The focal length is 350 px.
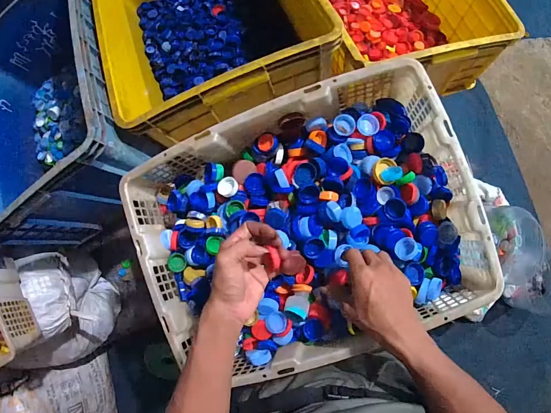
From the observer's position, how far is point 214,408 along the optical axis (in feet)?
1.160

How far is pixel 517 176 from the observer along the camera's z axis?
1.245 metres

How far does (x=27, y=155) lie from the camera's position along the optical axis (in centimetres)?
78.5

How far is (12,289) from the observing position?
0.653 meters

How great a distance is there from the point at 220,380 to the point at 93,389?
3.904 feet

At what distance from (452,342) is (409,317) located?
3.507ft

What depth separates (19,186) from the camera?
720 mm

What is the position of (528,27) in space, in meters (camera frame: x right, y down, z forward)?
(1.298, -1.018, 1.308)

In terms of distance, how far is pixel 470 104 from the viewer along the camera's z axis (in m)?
1.280

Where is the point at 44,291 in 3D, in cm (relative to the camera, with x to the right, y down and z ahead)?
(-59.9, 19.5, 74.2)

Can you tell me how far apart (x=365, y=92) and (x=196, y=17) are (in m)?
0.568

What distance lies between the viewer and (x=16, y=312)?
0.620 m

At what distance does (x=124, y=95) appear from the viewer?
0.592m

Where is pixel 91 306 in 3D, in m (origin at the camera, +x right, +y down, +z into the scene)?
(-0.602, 0.304, 0.990)

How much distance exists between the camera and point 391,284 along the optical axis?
383mm

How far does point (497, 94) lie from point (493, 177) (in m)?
0.422

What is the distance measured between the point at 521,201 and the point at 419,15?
0.876 meters
